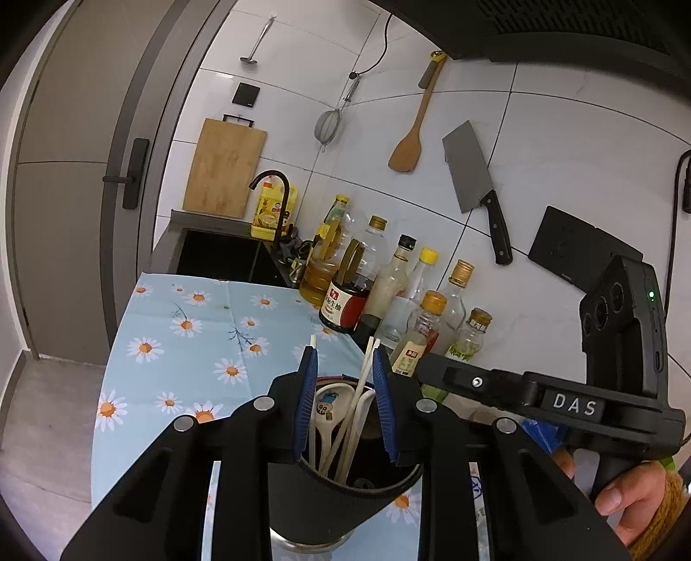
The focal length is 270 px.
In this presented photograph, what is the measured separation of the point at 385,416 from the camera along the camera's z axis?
0.266ft

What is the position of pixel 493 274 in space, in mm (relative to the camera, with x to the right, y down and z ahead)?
(236, -23, 385)

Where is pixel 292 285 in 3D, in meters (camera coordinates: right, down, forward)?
(-0.150, -0.008, 0.726)

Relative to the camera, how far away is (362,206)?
0.710 m

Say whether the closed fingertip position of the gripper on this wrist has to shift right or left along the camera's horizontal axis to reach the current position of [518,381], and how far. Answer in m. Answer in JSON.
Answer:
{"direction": "right", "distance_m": 0.076}

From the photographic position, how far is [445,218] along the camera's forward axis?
1.560 ft

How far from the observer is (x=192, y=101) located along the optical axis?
2.223ft

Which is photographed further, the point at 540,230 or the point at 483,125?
the point at 483,125

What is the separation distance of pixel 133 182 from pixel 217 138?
14.84 inches

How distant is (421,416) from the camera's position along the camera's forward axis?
0.070m

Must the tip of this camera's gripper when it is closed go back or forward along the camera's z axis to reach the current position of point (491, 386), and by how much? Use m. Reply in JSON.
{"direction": "back", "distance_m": 0.019}

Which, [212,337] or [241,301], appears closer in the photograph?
[212,337]

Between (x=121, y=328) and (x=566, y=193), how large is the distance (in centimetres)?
73.1

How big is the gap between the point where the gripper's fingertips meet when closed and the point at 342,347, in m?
0.414

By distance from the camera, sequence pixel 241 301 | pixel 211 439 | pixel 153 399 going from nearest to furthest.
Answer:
pixel 211 439, pixel 153 399, pixel 241 301

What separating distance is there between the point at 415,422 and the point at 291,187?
41.99 inches

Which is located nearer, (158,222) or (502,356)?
(502,356)

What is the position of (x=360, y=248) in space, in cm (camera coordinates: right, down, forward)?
(2.7, -8.3, 54.4)

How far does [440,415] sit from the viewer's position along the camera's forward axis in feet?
0.230

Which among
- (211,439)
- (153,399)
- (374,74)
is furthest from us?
(374,74)

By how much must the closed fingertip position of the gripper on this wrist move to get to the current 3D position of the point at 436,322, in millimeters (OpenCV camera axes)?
(132, 15, 245)

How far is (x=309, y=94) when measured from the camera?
0.857 metres

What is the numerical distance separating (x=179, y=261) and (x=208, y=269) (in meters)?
0.320

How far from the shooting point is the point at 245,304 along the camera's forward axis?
0.548m

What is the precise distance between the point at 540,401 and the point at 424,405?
56 millimetres

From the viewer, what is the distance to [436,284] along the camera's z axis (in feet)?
1.564

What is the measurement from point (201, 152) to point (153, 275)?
0.565m
